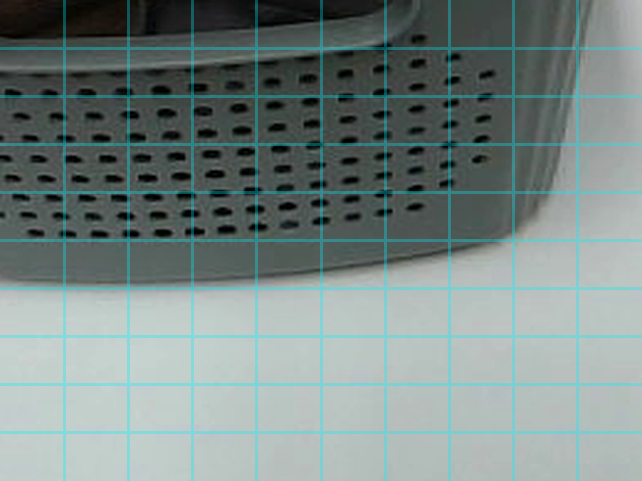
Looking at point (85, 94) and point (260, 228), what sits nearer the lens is point (85, 94).
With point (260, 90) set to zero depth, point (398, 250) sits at eight centimetres.
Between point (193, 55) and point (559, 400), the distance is seventeen centimetres.
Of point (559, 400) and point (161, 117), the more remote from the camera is point (559, 400).
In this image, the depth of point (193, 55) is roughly thirty-two centimetres.
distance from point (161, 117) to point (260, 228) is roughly seven centimetres
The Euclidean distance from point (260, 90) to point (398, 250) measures ten centimetres.
